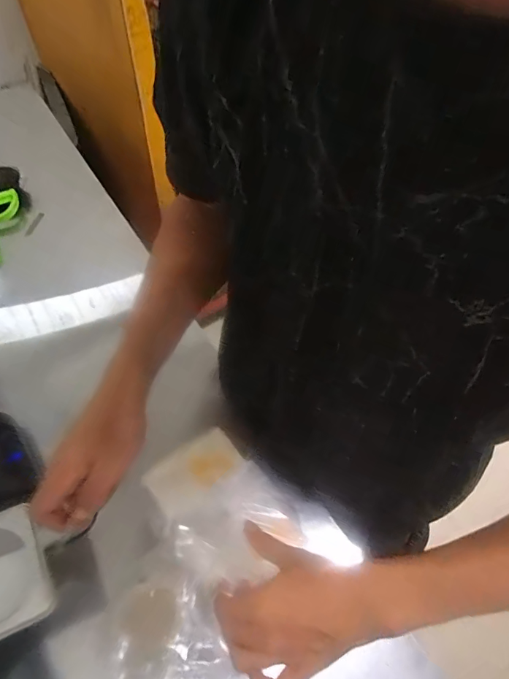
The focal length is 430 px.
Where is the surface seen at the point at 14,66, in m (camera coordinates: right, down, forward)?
(-0.731, -0.828, 1.339)

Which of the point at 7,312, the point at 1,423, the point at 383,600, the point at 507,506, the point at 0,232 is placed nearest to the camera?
the point at 383,600

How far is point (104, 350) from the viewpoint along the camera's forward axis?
0.797 m

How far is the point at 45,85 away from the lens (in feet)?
3.911

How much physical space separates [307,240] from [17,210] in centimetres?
62.8

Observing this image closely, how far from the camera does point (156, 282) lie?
410 millimetres

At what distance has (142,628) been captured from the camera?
37.6 centimetres

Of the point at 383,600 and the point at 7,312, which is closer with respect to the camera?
the point at 383,600

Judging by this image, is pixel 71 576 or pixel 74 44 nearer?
pixel 71 576

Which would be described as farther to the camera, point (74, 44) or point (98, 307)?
point (74, 44)

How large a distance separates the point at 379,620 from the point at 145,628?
21.2cm

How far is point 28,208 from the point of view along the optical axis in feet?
2.640

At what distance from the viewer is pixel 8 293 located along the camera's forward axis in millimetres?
701

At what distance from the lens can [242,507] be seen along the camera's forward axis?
1.553ft

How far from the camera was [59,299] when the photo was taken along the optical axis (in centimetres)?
66.5

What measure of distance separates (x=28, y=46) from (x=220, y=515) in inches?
60.55

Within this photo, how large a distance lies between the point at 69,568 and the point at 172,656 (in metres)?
0.266

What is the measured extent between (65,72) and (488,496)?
4.240 ft

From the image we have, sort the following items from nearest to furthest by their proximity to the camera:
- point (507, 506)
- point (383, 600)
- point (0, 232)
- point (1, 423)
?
point (383, 600), point (507, 506), point (1, 423), point (0, 232)

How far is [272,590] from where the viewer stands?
336 millimetres

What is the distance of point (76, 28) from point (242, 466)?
1144 millimetres

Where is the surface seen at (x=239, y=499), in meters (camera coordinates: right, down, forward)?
(-0.017, 0.183, 0.479)

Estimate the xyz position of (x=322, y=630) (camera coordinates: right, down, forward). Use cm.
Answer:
(5.2, 22.4, 31.7)
